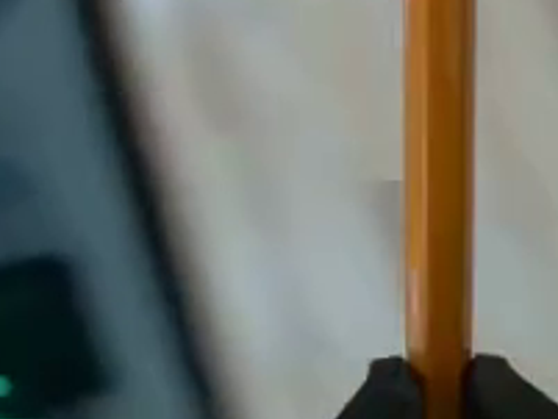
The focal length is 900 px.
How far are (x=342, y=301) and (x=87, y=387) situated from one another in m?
2.77

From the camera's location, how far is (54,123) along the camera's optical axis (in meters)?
2.76

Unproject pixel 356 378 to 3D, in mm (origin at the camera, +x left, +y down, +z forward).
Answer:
(-40, 85, 448)

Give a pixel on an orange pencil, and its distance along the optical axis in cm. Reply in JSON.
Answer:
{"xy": [437, 73], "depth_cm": 9.4}

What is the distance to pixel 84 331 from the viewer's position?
2.98m

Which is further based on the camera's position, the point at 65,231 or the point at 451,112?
the point at 65,231

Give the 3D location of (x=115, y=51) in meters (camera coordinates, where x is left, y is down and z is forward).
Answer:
(0.101, -0.098, 0.577)

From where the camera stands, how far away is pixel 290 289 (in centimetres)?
47.9

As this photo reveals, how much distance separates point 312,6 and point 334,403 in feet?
0.66

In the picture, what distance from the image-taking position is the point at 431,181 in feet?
0.32

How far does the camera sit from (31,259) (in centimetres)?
299.5

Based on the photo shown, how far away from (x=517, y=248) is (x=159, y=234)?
11.43 inches

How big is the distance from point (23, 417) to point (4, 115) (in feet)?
3.35

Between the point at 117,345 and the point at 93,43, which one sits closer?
the point at 93,43

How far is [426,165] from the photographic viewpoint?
97 millimetres

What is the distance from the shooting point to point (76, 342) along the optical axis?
3032 mm

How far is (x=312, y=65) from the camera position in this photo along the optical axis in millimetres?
425

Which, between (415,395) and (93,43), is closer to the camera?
(415,395)
